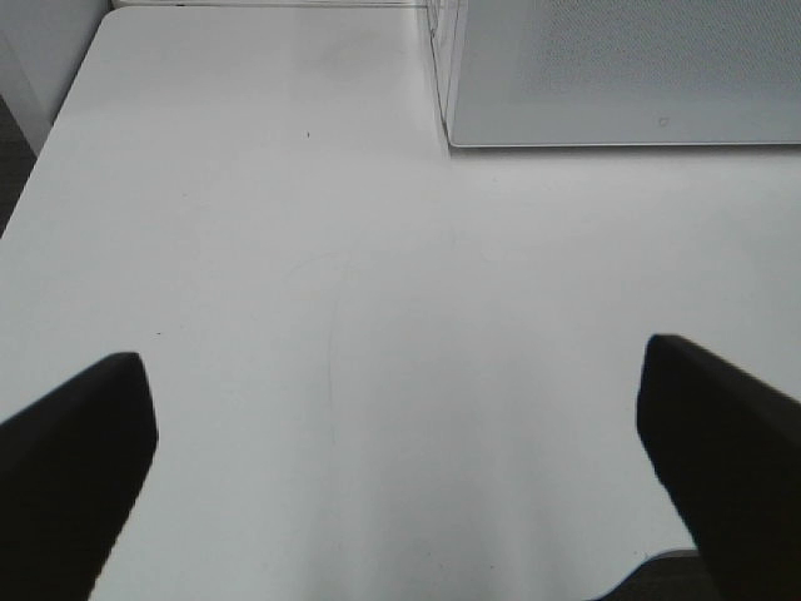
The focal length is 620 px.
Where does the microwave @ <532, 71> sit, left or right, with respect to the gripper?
Right.
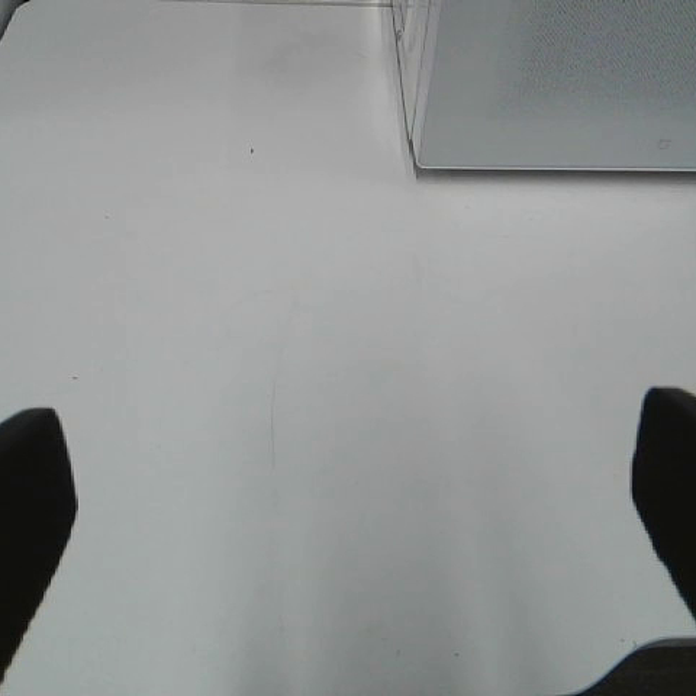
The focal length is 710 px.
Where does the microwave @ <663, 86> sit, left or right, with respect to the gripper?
Right.
